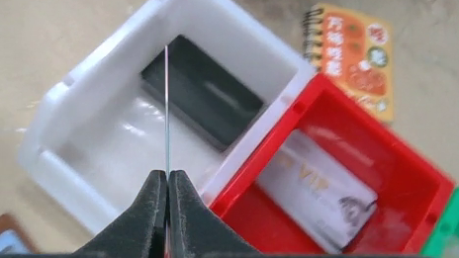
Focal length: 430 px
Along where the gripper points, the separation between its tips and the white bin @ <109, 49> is 13.4 centimeters.
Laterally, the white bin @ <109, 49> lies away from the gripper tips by 3.9 centimeters to the left.
